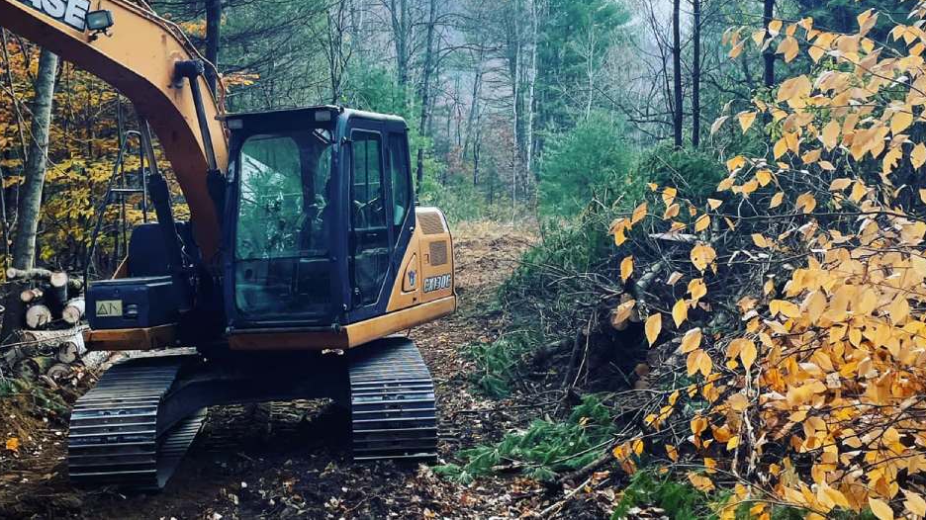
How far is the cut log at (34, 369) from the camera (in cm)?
822.3
